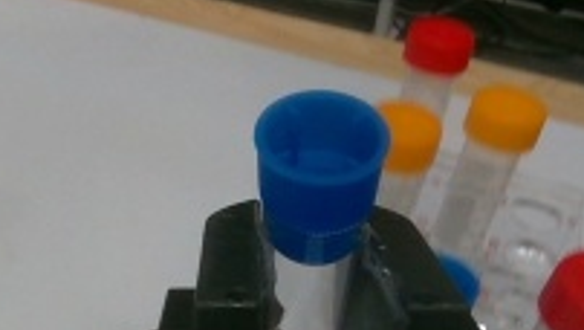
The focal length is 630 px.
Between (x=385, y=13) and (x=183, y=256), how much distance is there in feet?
5.21

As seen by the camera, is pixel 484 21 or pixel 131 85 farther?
pixel 484 21

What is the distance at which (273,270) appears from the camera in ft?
0.26

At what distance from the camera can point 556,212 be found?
22.9 centimetres

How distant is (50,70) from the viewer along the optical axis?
1.338 ft

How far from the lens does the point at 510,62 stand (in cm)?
182.4

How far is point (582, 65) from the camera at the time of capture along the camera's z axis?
184.8 cm

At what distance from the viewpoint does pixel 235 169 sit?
1.129ft

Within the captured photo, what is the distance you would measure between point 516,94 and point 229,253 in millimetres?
132

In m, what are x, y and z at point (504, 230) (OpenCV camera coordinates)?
(0.073, 0.023, 0.222)

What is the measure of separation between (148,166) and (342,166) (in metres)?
0.28

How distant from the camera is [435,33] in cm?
20.4

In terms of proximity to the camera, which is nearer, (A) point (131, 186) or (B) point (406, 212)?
(B) point (406, 212)

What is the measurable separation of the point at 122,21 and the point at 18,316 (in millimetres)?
278

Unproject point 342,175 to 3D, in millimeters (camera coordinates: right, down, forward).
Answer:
(5, 1, 69)

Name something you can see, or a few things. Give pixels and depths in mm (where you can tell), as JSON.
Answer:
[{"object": "blue-capped tube", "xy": [319, 180], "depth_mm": 68}, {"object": "clear plastic rack", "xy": [539, 224]}]

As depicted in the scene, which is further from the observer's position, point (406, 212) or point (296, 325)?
point (406, 212)

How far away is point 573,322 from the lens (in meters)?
0.12
